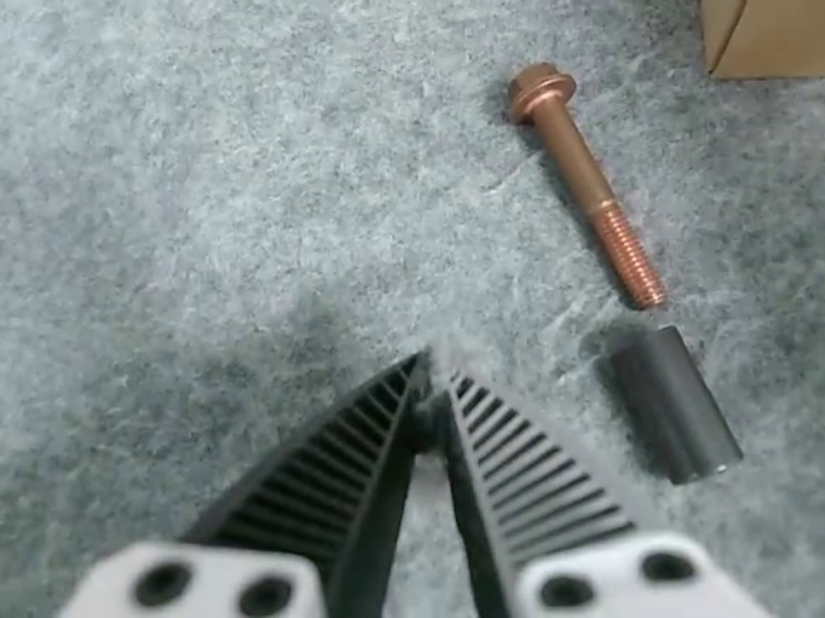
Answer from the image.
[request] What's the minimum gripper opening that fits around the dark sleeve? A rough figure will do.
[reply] 2 cm
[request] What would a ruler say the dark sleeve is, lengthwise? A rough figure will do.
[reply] 3 cm
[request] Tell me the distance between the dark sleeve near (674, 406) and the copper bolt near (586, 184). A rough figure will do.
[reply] 6 cm
